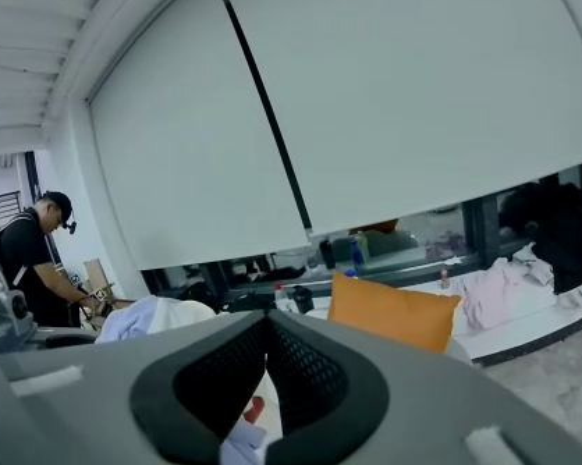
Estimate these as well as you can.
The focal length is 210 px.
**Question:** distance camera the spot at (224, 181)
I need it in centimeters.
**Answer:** 105.3

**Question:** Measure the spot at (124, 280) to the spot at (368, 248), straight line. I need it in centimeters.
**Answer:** 206.2

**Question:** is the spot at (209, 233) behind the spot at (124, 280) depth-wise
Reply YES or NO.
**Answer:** NO

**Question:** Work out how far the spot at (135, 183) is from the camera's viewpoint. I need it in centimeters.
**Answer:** 131.9

